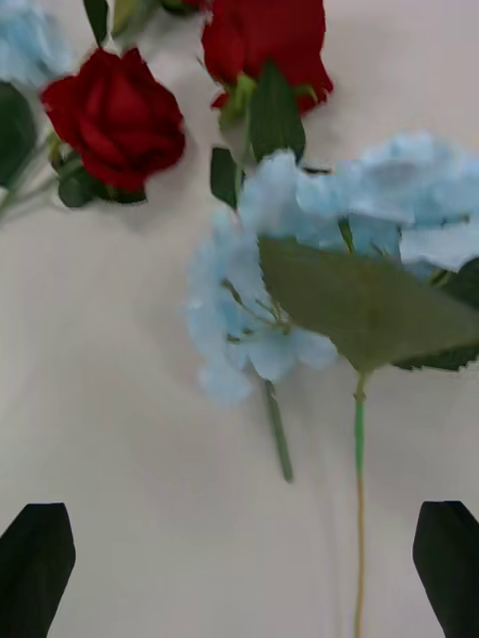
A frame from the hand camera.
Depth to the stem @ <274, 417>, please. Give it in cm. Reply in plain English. The stem @ <274, 417> appears at a camera distance of 24.6 centimetres.
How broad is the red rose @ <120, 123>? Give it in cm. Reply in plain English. The real width of the red rose @ <120, 123> is roughly 7.3 centimetres.
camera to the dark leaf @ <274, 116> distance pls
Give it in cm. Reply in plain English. The dark leaf @ <274, 116> sits 23.4 centimetres from the camera.
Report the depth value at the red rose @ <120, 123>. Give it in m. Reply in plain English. From the viewpoint of this photo, the red rose @ <120, 123> is 0.257 metres away.
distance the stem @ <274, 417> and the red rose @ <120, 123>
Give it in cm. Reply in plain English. The stem @ <274, 417> and the red rose @ <120, 123> sit about 21.7 centimetres from each other.
